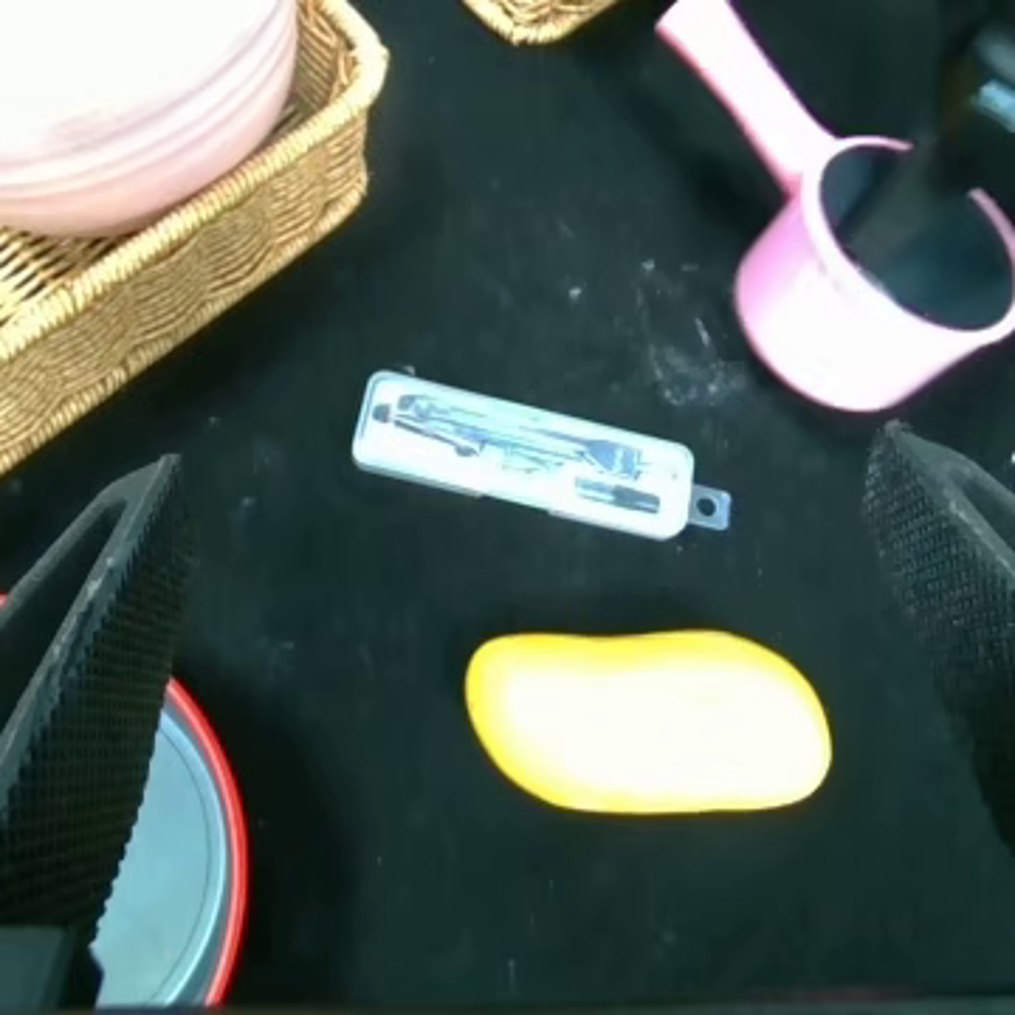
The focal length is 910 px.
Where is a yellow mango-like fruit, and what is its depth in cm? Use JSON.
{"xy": [647, 723], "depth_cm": 27.9}
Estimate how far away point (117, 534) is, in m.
0.097
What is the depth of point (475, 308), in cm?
36.1
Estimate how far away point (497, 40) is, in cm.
40.3
